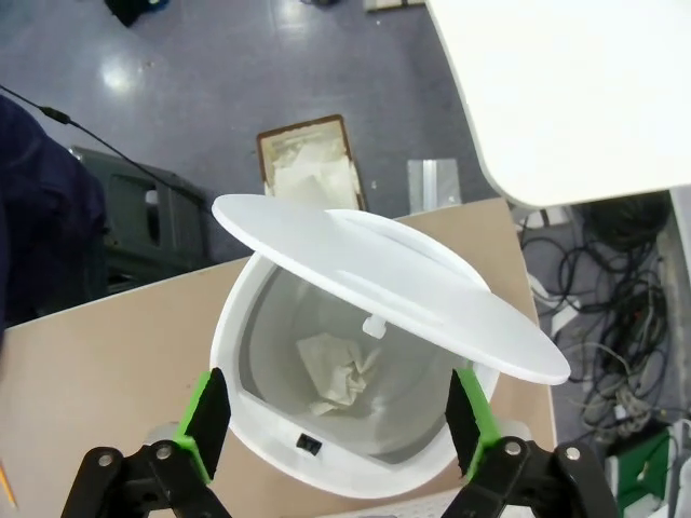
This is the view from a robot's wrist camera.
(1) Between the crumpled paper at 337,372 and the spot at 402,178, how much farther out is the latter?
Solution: By about 891 millimeters.
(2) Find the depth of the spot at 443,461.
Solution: It's 168 millimeters away.
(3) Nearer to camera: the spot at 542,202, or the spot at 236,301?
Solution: Pretty sure it's the spot at 236,301.
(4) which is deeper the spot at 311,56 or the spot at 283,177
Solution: Probably the spot at 311,56.
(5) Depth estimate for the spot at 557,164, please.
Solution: 302 millimeters.
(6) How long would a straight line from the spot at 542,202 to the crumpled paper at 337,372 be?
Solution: Somewhere around 221 millimeters.
